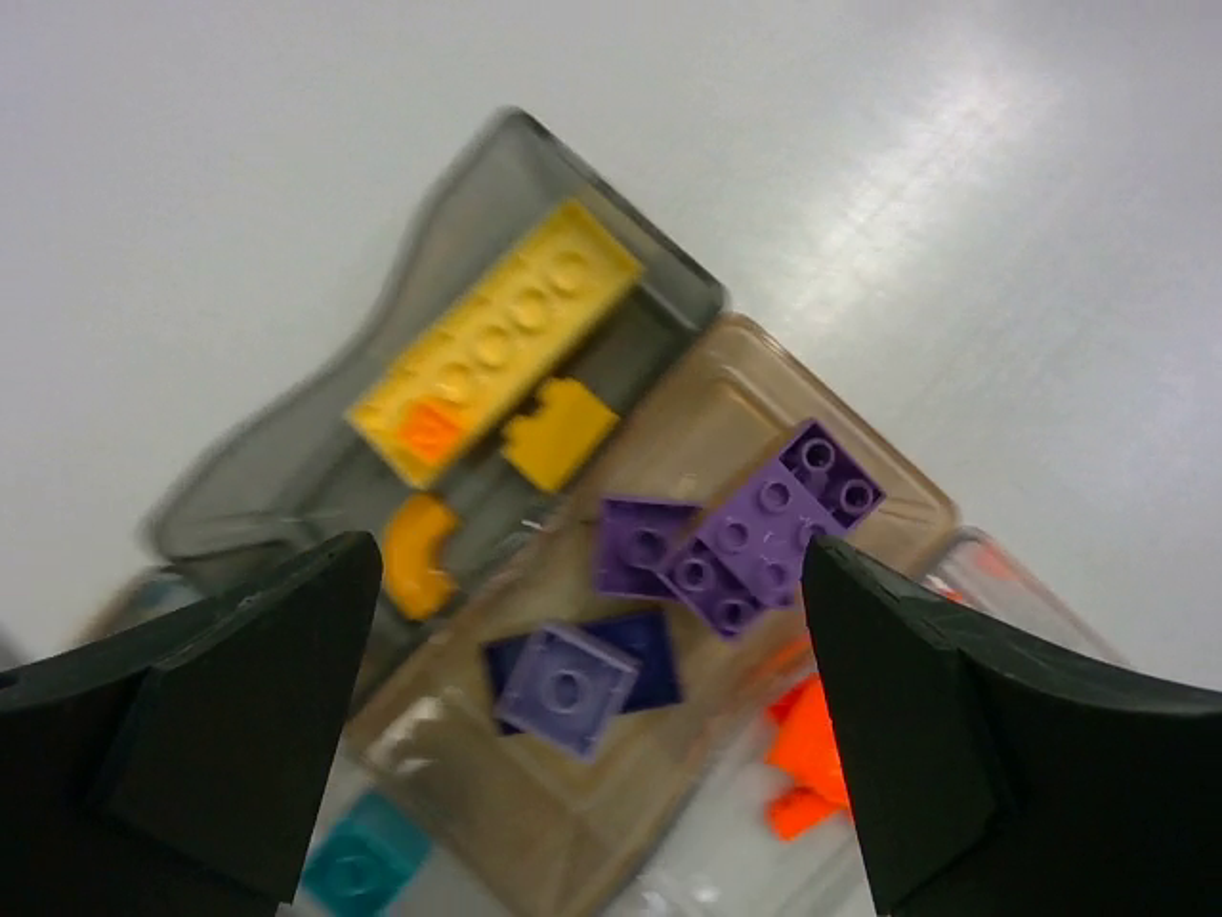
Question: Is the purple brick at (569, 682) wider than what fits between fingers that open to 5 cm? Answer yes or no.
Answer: no

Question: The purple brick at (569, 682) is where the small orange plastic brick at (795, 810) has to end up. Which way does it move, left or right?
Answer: left

